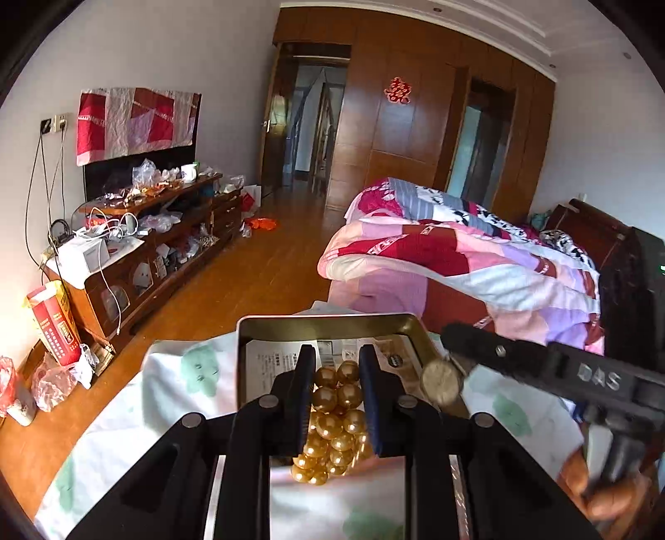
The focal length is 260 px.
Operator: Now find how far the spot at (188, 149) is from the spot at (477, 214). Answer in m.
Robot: 2.0 m
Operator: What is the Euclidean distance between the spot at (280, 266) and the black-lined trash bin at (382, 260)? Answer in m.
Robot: I can't spot any black-lined trash bin.
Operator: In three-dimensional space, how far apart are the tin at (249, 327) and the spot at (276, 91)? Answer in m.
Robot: Straight line: 3.3 m.
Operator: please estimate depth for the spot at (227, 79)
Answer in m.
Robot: I'd estimate 1.5 m.
